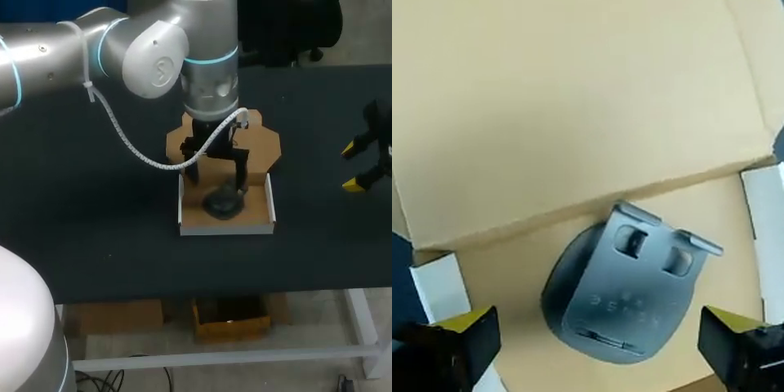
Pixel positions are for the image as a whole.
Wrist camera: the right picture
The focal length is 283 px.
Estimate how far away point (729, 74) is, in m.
0.12
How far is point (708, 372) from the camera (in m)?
0.18
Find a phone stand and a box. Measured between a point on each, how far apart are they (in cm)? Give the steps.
Phone stand: at (620, 291), depth ≈ 14.5 cm
Box: at (768, 238), depth ≈ 16.2 cm
Gap across the image ≈ 10.4 cm
Depth gap = 16.2 - 14.5 = 1.7 cm
Total distance = √(gap across the image² + depth gap²) = √(10.4² + 1.7²) = 10.5 cm
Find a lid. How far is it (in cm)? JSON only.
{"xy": [559, 71], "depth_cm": 11.2}
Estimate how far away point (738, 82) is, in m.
0.12
